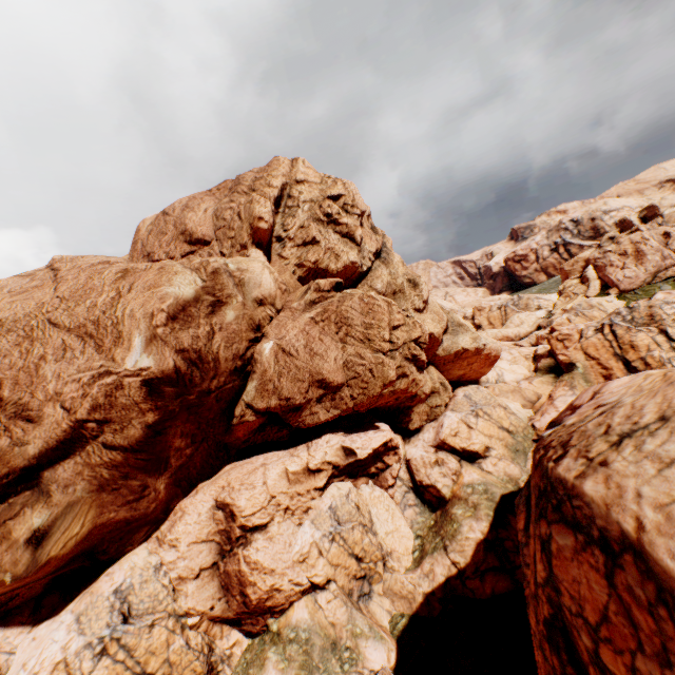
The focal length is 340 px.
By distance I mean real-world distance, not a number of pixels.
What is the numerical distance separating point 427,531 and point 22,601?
23.2 metres

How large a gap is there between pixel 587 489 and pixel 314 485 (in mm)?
17458

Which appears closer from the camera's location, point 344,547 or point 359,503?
point 344,547

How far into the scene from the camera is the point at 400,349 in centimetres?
2502

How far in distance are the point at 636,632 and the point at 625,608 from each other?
0.32m

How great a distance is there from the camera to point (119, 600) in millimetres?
15859

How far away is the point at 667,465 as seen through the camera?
6.05m

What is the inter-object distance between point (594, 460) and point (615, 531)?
1.60m

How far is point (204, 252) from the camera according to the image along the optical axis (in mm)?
27594

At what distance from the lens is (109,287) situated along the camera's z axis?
53.7 ft

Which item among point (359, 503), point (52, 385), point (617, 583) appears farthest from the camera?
point (359, 503)

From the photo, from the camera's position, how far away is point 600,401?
9.93 m

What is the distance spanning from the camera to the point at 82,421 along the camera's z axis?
47.3 feet

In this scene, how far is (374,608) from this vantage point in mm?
20484

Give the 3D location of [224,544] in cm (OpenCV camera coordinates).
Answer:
(-637, 1164, 1895)

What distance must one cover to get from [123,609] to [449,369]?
27007 mm

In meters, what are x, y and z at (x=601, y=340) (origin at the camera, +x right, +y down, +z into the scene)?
(23.74, 0.24, 30.33)

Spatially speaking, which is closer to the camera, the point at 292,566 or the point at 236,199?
the point at 292,566

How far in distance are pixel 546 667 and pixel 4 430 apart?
20.0 m

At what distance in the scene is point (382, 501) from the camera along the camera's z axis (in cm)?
2473

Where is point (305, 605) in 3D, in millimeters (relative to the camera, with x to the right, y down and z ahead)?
(-1792, 14949, 18797)

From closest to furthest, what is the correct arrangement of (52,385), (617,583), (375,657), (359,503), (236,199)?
1. (617,583)
2. (52,385)
3. (375,657)
4. (359,503)
5. (236,199)
